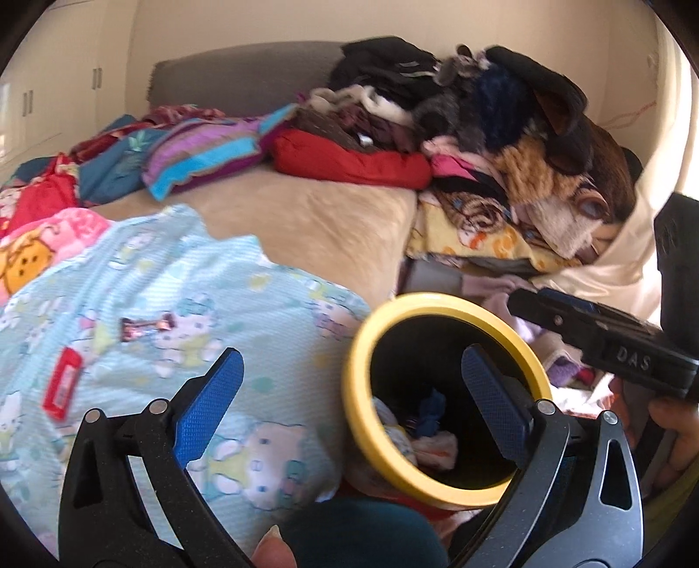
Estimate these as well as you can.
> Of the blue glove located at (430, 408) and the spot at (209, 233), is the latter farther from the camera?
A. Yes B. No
A.
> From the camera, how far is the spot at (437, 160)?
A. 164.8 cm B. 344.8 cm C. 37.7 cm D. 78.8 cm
D.
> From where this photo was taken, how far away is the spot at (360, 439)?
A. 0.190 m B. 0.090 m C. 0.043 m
A.
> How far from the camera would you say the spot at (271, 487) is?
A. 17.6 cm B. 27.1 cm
A.
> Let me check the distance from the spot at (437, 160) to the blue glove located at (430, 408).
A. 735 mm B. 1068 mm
A.
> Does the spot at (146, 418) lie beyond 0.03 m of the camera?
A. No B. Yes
B.
